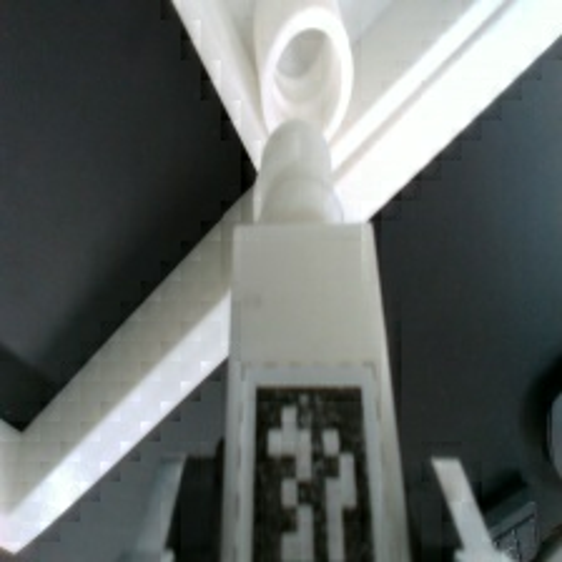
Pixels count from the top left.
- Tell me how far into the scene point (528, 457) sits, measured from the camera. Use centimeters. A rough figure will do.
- 39cm.
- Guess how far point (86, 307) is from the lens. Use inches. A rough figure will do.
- 8in.
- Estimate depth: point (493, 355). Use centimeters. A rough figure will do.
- 30cm.
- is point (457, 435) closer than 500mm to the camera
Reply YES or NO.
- YES.
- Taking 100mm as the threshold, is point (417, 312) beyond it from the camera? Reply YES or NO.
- YES.
